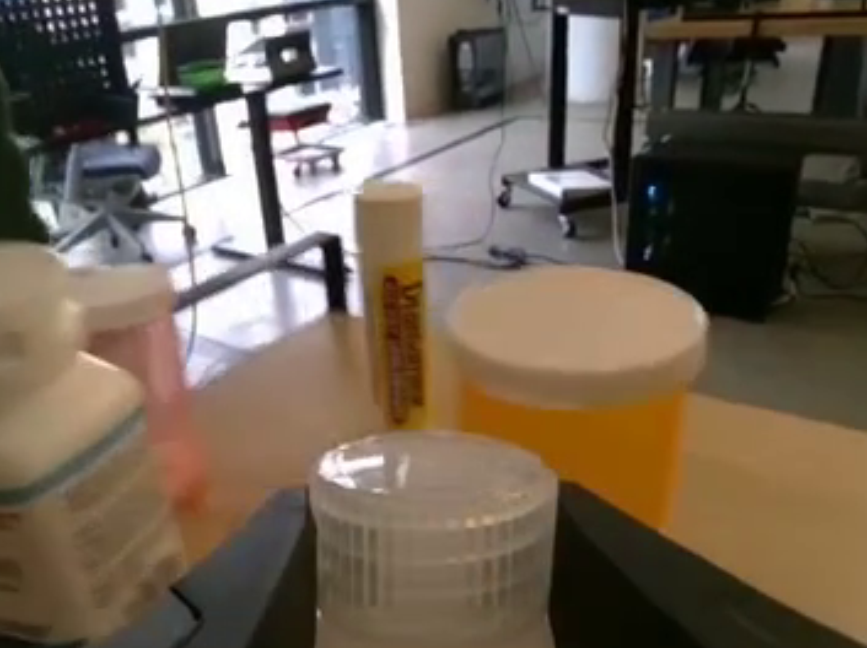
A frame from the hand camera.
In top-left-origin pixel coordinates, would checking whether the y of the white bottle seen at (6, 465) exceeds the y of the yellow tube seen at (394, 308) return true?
yes

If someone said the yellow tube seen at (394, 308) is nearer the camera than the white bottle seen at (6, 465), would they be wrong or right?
wrong

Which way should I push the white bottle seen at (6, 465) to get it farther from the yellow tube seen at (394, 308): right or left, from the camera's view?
left

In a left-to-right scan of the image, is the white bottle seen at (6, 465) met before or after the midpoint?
before

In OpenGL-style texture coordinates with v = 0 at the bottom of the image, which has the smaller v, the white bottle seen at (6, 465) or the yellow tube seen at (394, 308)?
the white bottle

